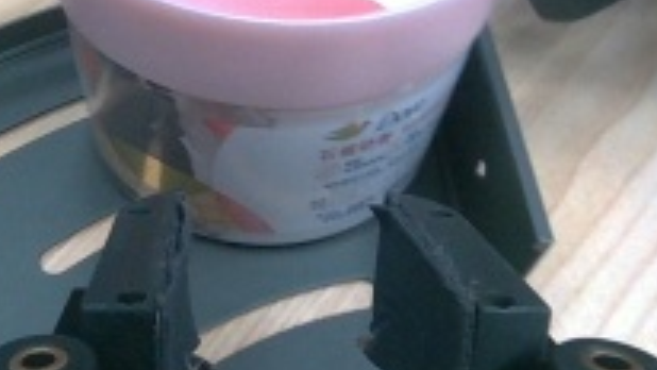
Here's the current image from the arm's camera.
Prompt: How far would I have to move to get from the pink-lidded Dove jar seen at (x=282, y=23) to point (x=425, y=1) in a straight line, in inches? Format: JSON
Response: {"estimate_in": 1.0}

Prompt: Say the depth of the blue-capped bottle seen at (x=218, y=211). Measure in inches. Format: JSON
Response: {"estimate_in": null}

